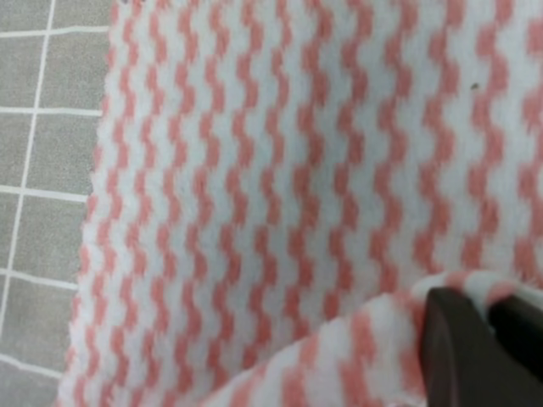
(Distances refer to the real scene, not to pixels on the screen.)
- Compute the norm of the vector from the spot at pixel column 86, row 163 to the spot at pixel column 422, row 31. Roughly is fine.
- Roughly 0.15 metres.
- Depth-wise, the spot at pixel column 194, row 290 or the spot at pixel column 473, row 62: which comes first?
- The spot at pixel column 473, row 62.
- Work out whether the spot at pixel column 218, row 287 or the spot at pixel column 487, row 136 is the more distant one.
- The spot at pixel column 218, row 287.
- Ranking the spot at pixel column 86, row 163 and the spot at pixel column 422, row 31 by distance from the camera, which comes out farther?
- The spot at pixel column 86, row 163.
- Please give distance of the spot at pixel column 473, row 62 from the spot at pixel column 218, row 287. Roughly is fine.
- Roughly 0.12 metres.
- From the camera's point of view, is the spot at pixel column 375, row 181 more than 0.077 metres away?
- Yes.
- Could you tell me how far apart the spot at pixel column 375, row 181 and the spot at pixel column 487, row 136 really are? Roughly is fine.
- Roughly 0.04 metres.
